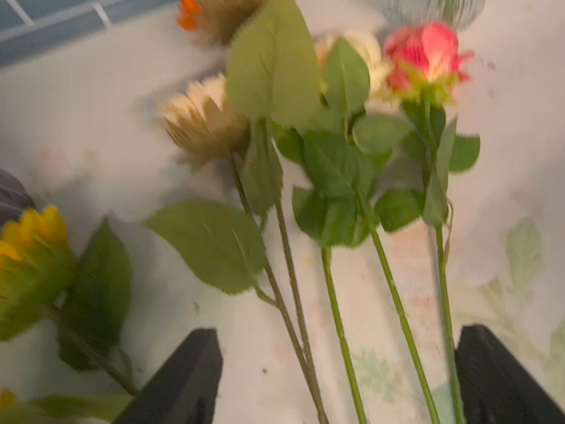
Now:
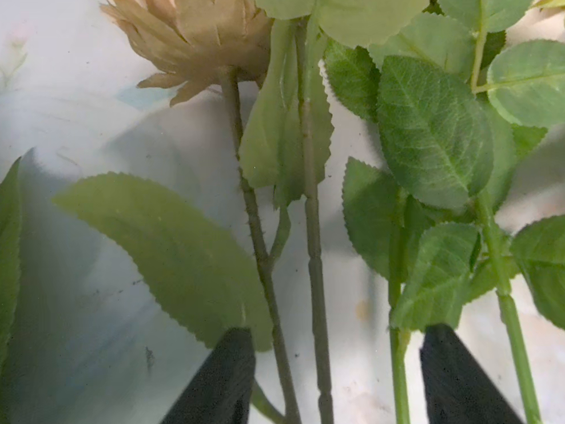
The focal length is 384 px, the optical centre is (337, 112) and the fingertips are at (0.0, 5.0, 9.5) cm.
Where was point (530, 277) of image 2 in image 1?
[382, 220]
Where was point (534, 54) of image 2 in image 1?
[372, 120]
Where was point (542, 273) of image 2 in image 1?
[387, 216]
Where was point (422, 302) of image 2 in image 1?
[332, 237]
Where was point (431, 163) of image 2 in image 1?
[332, 177]
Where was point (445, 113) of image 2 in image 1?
[336, 153]
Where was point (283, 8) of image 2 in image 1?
[254, 114]
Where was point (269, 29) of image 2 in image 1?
[249, 124]
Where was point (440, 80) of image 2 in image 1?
[331, 138]
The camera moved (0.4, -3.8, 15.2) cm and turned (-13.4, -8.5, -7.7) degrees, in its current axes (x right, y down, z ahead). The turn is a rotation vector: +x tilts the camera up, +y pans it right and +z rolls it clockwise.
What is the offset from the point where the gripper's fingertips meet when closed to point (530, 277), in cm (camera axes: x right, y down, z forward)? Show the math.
Match in image 1: (382, 220)
Lens distortion: small
With the camera's turn undone = (382, 220) rotated by (13.4, 8.5, 7.7) degrees = (429, 138)
Parallax in y = 138 - 277 = -139 px
Pixels from centre = 138 - 112 = 26 px
Depth = (focal length * move down - pixels from centre * move ahead) / parallax = (384 * (-3.8) - 26 * 15.2) / (-139) = (-1459.2 - 395.2) / (-139) = -1854.4 / (-139) = 13.3 cm
Right of the camera ~ 6.7 cm
Down from the camera ~ 5.3 cm
From the fingertips = (right, down, depth) - fingertips = (6.7, 5.3, 13.3) - (0.0, 5.0, 9.5) = (6.7, 0.3, 3.8) cm
Would closing now pinch that exact spot? no
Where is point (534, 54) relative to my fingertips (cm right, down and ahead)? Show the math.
Match in image 1: (372, 120)
Lens distortion: small
With the camera's turn undone = (372, 120) rotated by (13.4, 8.5, 7.7) degrees = (437, 37)
Parallax in x = 437 - 534 = -97 px
Pixels from centre = 437 - 337 = 100 px
Depth = (focal length * move right - pixels from centre * move ahead) / parallax = (384 * 0.4 - 100 * 15.2) / (-97) = (153.6 - 1520) / (-97) = -1366.4 / (-97) = 14.1 cm
Right of the camera = (x - centre x) * depth / focal length = (534 - 337) * 14.1 / 384 = 7.2 cm
Down from the camera = (y - centre y) * depth / focal length = (54 - 112) * 14.1 / 384 = -2.1 cm
From the fingertips = (right, down, depth) - fingertips = (7.2, -2.1, 14.1) - (0.0, 5.0, 9.5) = (7.2, -7.1, 4.6) cm
Would closing now pinch that exact spot? no
